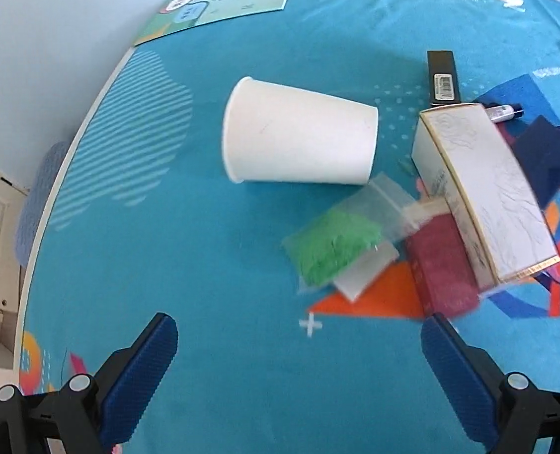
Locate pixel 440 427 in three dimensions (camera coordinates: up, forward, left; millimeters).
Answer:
(-118, 133, -93)

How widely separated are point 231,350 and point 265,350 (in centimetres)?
2.3

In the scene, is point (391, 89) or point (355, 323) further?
point (391, 89)

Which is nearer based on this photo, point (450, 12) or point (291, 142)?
point (291, 142)

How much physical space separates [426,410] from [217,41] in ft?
1.358

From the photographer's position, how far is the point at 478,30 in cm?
24.3

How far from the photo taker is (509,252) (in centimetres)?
11.9

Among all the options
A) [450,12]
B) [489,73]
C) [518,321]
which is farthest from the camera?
[450,12]

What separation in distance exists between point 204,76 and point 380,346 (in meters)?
0.300

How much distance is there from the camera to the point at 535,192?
15.1cm

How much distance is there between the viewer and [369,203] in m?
0.174

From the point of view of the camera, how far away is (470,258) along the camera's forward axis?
0.139 m

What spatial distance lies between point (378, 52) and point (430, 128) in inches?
5.90

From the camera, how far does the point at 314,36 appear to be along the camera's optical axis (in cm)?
28.2

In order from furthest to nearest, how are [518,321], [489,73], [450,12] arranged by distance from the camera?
[450,12] > [489,73] > [518,321]

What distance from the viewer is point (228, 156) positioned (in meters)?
0.175

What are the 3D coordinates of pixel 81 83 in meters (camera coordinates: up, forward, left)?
(0.408, 0.665, 0.569)

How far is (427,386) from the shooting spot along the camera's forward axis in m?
0.146

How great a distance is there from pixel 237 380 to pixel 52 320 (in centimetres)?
20.4

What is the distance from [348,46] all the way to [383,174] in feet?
0.546

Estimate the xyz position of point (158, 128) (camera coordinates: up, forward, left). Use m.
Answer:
(0.099, 0.279, 0.122)

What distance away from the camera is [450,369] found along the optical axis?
79 mm

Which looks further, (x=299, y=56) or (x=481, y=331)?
(x=299, y=56)
